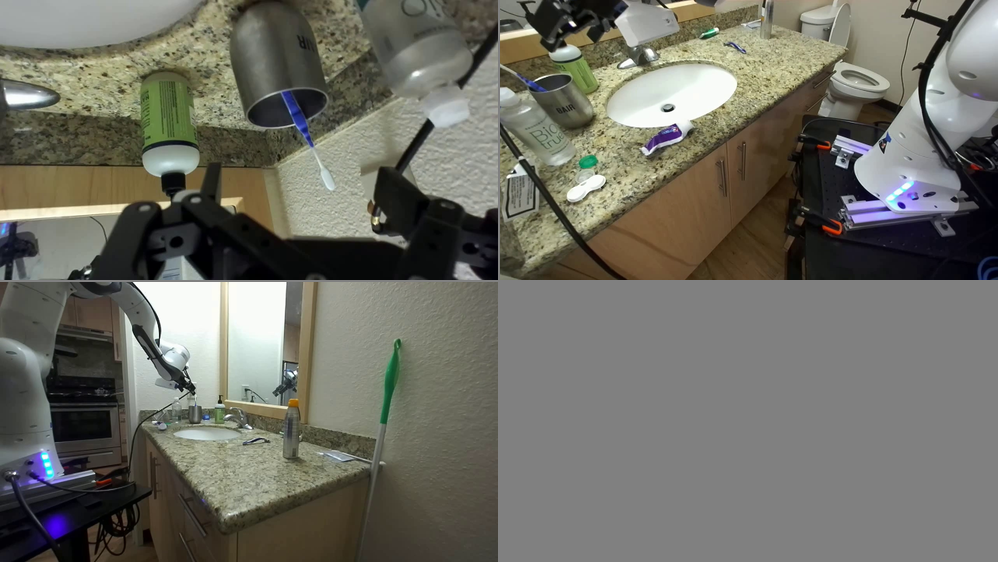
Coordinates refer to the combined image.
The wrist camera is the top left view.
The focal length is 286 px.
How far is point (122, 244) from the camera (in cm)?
8.9
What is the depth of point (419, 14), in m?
0.223
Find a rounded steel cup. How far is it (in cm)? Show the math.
Location: (276, 58)
Edges: (234, 74), (318, 53)
Size in pixels = √((318 - 234)² + (74 - 53)²) = 87 px
Physical size ≈ 8.4 cm
Distance from the camera = focal length × physical size / size in pixels = 286 × 8.4 / 87 = 27.6 cm
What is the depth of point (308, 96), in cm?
29.8
